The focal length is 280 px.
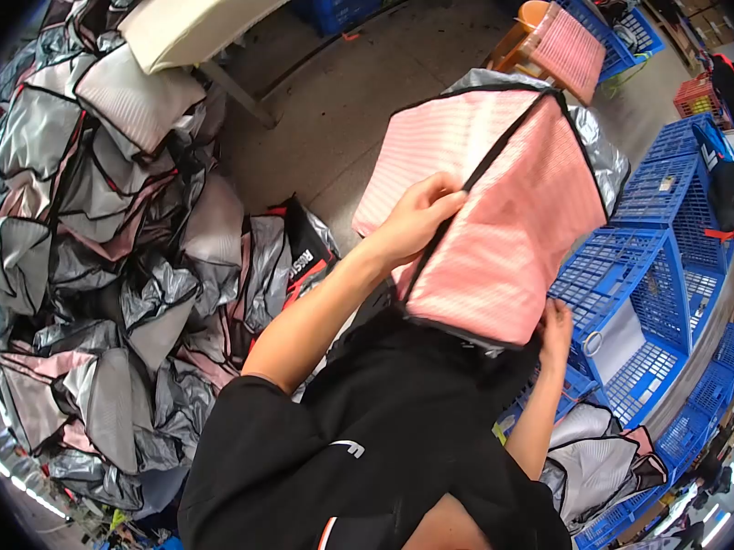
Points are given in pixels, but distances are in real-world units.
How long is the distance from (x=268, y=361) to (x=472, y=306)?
10.55 inches

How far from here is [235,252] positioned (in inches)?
34.50

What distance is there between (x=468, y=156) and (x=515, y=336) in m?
0.272

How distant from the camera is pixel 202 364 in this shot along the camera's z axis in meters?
0.889

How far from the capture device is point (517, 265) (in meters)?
0.344

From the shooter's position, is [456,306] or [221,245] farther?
[221,245]

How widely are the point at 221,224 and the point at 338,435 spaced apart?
817 mm

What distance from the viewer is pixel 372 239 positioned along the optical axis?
33.0 cm

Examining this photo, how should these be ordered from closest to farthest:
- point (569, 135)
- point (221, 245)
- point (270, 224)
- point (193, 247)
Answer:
1. point (569, 135)
2. point (193, 247)
3. point (221, 245)
4. point (270, 224)

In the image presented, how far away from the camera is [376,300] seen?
1.640 feet

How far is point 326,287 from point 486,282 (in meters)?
0.204

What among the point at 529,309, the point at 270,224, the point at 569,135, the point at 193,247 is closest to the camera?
the point at 569,135

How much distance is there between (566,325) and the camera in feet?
1.436

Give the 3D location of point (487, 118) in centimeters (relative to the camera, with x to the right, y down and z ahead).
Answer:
(17.0, -22.6, 33.1)

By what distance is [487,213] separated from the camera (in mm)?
315

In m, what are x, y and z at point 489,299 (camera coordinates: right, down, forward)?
(0.162, 0.032, 0.347)

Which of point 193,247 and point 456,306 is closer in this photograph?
point 456,306

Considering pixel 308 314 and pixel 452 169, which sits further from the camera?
pixel 452 169

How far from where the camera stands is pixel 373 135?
1.038m

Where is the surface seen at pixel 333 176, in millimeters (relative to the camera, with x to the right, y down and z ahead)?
(-137, -393, 1072)

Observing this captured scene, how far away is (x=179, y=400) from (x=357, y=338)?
0.859 meters

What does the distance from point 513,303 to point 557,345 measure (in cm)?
18.3

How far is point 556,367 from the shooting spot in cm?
40.6
